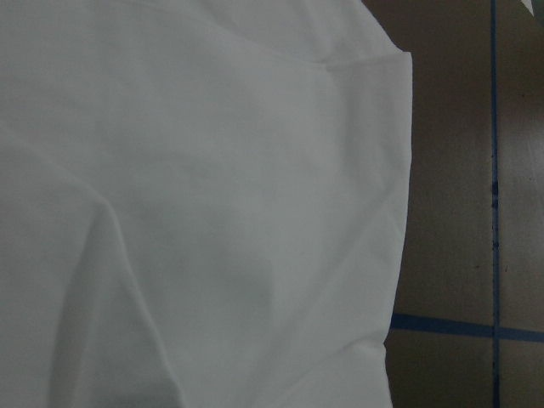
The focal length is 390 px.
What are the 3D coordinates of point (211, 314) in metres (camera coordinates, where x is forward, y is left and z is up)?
(0.169, 0.027, -0.048)

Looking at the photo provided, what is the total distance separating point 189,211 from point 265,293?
0.054 metres

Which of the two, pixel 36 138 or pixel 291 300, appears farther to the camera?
pixel 291 300

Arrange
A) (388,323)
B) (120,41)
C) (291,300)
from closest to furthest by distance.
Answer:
(120,41), (291,300), (388,323)

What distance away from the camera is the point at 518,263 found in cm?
38.4

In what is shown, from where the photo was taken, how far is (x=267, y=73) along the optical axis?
21.1 cm

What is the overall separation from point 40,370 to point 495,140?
0.411 m

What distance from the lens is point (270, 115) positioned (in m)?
0.207

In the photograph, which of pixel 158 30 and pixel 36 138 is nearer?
pixel 36 138

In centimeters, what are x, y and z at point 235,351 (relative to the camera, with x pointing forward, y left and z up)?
(17.3, 1.6, -6.5)

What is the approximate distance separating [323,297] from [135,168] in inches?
4.43

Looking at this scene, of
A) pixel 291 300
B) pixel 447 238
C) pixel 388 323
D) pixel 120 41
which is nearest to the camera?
pixel 120 41

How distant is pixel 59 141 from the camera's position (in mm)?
144

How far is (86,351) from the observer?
13.8cm

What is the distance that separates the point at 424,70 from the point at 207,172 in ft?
0.746

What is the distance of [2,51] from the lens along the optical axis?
0.136 metres

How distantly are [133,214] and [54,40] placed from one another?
72 millimetres

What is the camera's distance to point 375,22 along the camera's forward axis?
0.924 ft

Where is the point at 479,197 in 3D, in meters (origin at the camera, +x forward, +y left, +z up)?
(0.350, -0.184, 0.005)

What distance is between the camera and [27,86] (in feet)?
0.458

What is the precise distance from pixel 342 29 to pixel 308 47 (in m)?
0.039

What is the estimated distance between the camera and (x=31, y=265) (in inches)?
5.21

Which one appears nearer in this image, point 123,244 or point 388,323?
point 123,244
